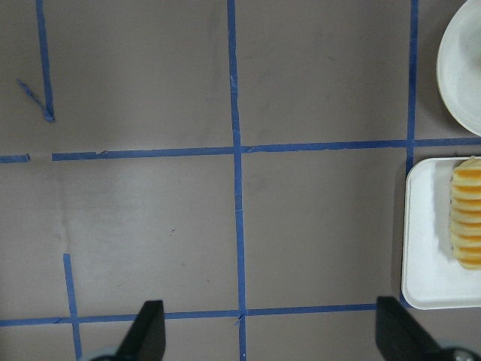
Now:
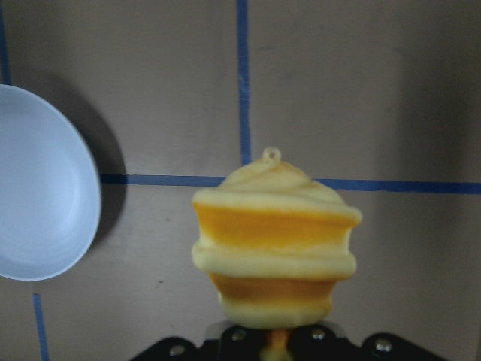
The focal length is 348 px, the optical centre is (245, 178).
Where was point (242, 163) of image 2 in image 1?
[233, 136]
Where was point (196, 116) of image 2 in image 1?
[200, 104]
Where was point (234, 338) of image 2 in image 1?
on the gripper
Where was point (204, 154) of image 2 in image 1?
[206, 131]
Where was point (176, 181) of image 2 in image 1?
[186, 152]
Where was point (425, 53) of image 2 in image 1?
[347, 60]
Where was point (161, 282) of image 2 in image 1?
[174, 231]
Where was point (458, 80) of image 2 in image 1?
[367, 77]
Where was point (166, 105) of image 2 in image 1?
[177, 97]
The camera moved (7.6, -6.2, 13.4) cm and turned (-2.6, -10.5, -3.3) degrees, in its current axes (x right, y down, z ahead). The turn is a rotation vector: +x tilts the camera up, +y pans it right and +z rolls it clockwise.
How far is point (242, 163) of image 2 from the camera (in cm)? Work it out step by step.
Match in image 1: (233, 136)
Lens distortion: small
Without the rotation = (233, 136) rotated by (2.6, 10.5, 3.3) degrees = (300, 121)
Shift in x = 300 - 242 = 58 px
Pixels from centre = 300 - 245 = 55 px
Depth = (focal length × move right - pixels from centre × move ahead) / shift = (348 × 7.6 - 55 × 13.4) / 58 = (2644.8 - 737) / 58 = 1907.8 / 58 = 32.9 cm
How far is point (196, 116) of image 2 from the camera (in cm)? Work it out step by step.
Match in image 1: (200, 104)
Lens distortion: small
Without the rotation = (200, 104) rotated by (2.6, 10.5, 3.3) degrees = (269, 87)
Shift in x = 269 - 196 = 73 px
Pixels from centre = 269 - 245 = 24 px
Depth = (focal length × move right - pixels from centre × move ahead) / shift = (348 × 7.6 - 24 × 13.4) / 73 = (2644.8 - 321.6) / 73 = 2323.2 / 73 = 31.8 cm
